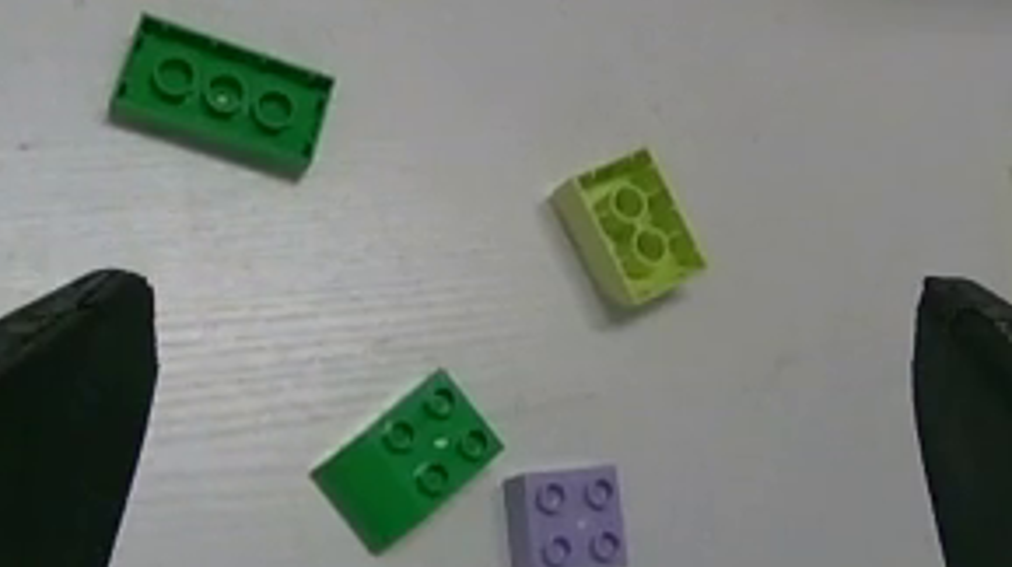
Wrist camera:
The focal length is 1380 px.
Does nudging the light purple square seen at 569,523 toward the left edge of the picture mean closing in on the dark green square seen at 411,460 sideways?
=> yes
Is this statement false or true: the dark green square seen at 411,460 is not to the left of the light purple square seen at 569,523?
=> false
